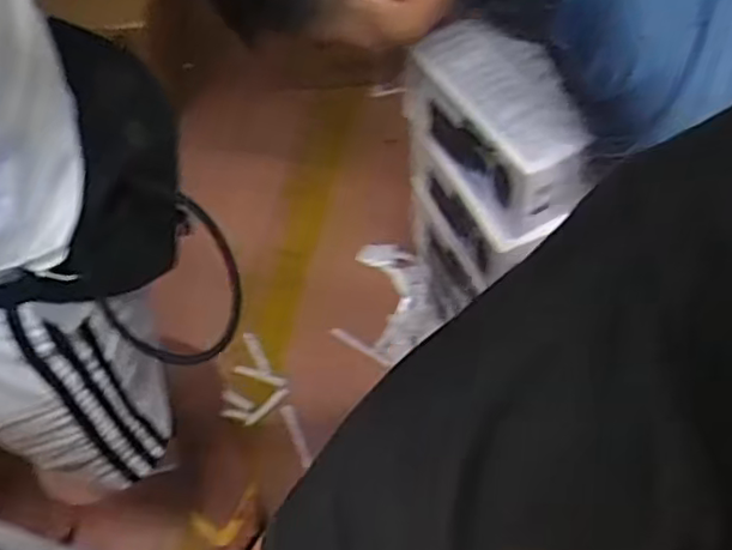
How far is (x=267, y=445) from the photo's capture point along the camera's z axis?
47.74 inches

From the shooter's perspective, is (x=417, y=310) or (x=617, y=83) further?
(x=417, y=310)

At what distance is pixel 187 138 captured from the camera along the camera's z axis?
157.6cm

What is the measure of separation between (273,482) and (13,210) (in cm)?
86.9

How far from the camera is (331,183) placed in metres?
1.648

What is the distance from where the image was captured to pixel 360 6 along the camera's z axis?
0.701m

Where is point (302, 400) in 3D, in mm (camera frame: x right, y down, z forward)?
(-110, 217, 1325)

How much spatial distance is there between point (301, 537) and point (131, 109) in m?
0.318

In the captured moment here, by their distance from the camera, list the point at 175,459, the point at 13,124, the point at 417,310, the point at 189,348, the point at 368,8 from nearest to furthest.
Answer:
the point at 13,124 < the point at 368,8 < the point at 189,348 < the point at 175,459 < the point at 417,310

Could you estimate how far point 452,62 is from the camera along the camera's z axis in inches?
34.53

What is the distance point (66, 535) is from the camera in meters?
1.094

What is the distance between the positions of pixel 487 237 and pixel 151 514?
659 mm

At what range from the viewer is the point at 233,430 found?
3.912 feet

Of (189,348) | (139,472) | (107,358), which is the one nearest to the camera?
(107,358)

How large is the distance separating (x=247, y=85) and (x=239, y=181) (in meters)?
0.261

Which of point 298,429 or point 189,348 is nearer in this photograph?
point 189,348

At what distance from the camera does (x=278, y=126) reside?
1662 mm

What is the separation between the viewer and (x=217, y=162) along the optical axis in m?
1.584

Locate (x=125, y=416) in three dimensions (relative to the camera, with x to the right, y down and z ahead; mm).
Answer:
(-185, 109, 588)

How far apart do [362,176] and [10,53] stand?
4.239 ft

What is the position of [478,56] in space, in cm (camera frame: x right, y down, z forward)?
(13.0, -25.2, 89.3)

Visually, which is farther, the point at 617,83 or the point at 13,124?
the point at 617,83

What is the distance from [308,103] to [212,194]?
0.364 meters
